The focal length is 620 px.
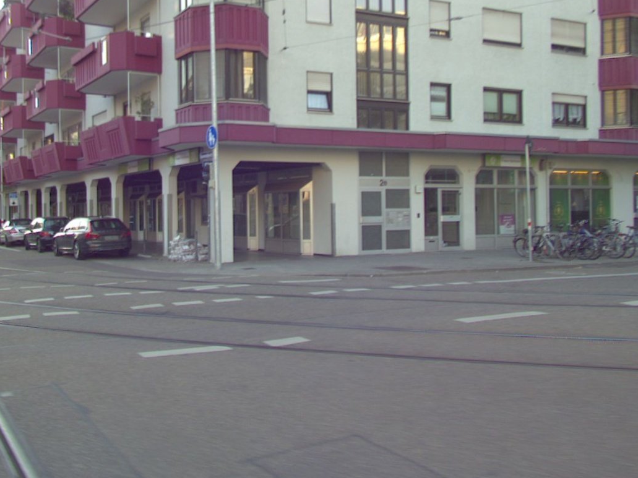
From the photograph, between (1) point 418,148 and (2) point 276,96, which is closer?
(2) point 276,96

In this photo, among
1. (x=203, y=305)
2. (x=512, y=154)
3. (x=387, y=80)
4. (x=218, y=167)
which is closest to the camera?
(x=203, y=305)

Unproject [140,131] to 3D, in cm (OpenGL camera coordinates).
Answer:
(-590, 345, -1966)

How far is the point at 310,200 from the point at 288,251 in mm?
2212

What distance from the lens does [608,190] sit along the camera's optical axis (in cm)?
2669

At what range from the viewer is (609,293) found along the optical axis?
11945mm

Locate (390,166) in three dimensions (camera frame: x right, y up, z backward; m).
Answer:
(2.27, 2.34, -20.97)

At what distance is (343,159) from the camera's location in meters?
20.0

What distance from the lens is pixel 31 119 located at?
28.6 m

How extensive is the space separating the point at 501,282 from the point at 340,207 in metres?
7.06

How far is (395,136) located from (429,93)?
2965mm

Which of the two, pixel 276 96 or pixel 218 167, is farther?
pixel 276 96

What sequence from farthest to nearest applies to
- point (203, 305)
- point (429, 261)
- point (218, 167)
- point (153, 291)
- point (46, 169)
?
point (46, 169)
point (429, 261)
point (218, 167)
point (153, 291)
point (203, 305)

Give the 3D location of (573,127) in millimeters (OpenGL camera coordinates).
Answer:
(9524, 4190, -25470)

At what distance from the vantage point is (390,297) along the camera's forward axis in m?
11.2

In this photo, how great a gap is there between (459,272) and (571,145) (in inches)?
429

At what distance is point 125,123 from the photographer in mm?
19443

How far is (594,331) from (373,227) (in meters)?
12.5

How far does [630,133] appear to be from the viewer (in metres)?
26.2

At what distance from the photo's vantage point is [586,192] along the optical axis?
2671 centimetres

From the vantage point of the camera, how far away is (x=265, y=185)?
22589 millimetres

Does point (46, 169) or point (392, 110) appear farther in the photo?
point (46, 169)

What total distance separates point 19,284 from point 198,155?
23.0ft
